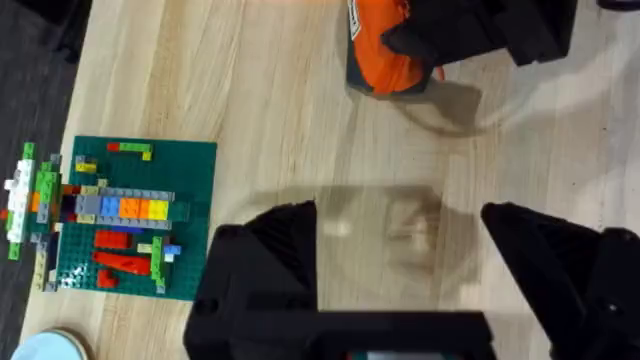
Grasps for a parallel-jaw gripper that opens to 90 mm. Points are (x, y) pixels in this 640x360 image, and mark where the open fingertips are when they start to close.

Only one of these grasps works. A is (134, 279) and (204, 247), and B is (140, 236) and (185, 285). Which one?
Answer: B

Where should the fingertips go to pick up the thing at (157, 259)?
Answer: [[144, 240], [185, 269]]

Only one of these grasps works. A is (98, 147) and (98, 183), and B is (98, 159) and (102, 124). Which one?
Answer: A

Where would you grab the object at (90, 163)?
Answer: [[91, 183], [99, 148]]

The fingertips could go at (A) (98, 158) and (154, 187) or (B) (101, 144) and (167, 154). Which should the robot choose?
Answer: B

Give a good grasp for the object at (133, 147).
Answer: [[130, 164], [138, 134]]

